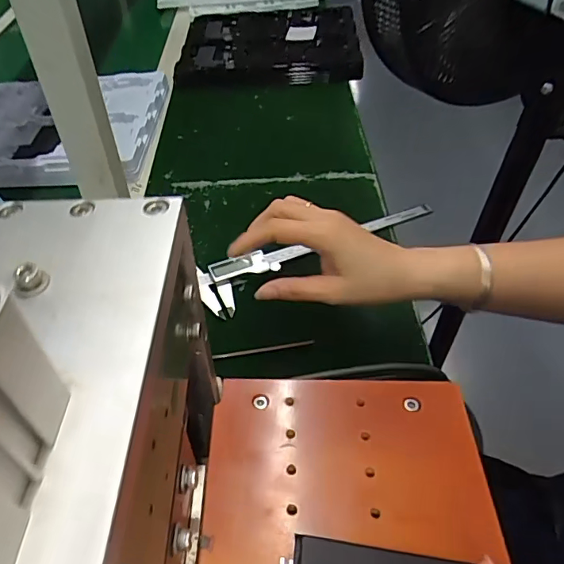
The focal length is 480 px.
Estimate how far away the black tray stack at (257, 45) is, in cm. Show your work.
Endpoints: (177, 63), (360, 49)
Physical size ≈ 35.5 cm
Size in pixels = √((360 − 177)² + (63 − 49)²) = 184 px
Distance from the camera = focal length × physical size / size in pixels = 480 × 35.5 / 184 = 92.6 cm
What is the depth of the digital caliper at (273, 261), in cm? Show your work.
Endpoints: (199, 289), (432, 210)
Physical size ≈ 26.0 cm
Size in pixels = √((432 − 199)² + (289 − 210)²) = 246 px
Distance from the camera = focal length × physical size / size in pixels = 480 × 26.0 / 246 = 50.7 cm
